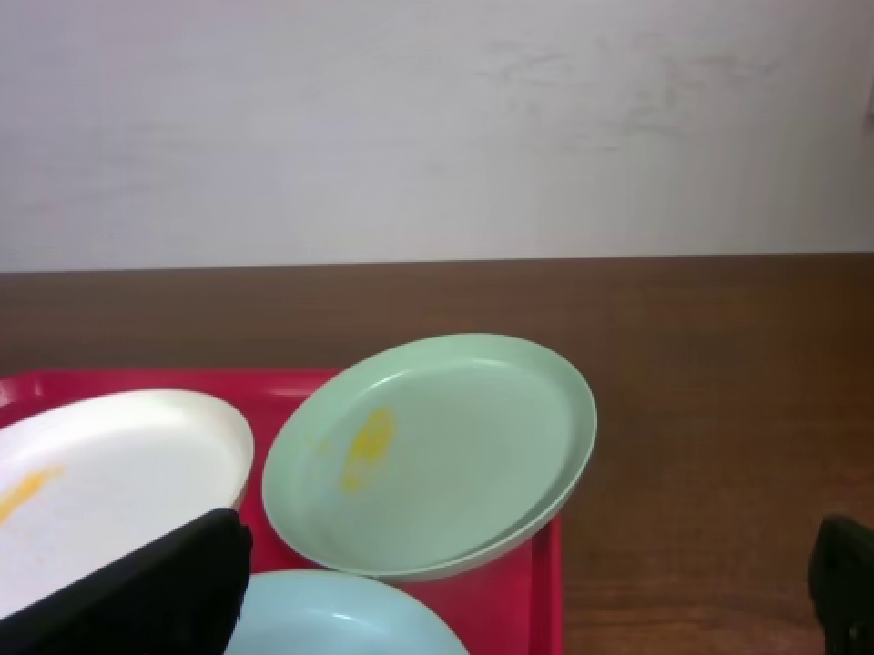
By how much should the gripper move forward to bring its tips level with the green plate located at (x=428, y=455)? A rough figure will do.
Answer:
roughly 21 centimeters
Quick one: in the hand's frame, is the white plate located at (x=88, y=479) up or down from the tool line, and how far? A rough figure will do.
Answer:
down 16 centimeters
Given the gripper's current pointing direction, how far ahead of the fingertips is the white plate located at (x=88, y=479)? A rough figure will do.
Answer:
roughly 20 centimeters
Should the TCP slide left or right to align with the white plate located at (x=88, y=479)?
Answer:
left
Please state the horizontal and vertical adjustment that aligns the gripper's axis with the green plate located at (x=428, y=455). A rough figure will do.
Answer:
left 6 centimeters and down 14 centimeters
